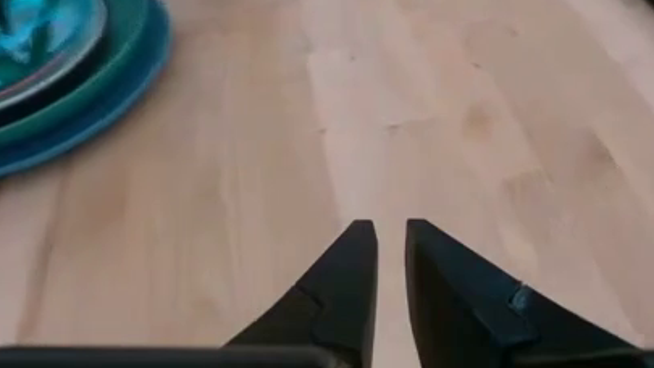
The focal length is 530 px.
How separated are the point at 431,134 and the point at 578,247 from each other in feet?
0.40

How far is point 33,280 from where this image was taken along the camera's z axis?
1.070ft

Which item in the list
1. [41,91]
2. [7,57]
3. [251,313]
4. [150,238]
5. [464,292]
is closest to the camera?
[464,292]

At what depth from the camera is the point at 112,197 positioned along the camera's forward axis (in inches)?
14.15

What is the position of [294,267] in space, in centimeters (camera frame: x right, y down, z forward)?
(-1.9, 4.9, 31.4)

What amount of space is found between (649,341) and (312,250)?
0.19 m

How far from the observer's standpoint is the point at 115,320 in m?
0.30

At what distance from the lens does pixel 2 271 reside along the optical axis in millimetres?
332

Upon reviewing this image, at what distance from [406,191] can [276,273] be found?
0.10 metres

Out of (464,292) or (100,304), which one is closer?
(464,292)

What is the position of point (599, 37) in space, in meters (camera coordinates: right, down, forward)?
(0.222, -0.119, 0.409)

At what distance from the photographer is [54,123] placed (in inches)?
14.60

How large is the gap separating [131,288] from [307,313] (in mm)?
279

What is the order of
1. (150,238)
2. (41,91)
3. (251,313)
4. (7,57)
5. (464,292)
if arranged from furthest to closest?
(7,57)
(41,91)
(150,238)
(251,313)
(464,292)

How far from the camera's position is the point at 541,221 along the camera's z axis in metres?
0.32

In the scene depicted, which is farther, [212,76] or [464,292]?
[212,76]

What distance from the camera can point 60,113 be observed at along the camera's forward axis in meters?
0.37

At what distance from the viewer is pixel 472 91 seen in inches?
15.29

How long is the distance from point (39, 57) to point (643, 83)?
0.47 m

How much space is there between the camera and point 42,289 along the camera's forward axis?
12.66 inches

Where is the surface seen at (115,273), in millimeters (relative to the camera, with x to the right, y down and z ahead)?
(-129, 54, 323)

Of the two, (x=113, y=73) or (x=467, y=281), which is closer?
(x=467, y=281)

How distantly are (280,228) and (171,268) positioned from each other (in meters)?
0.07
